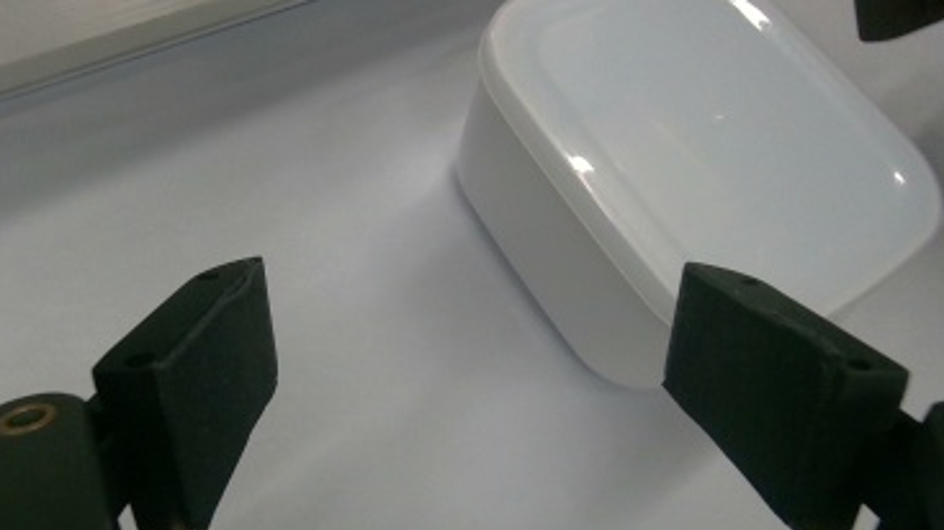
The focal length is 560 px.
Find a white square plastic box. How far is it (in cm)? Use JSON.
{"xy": [675, 142], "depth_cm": 15.5}
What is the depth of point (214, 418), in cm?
8.3
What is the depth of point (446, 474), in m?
0.169
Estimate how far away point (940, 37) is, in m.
0.315
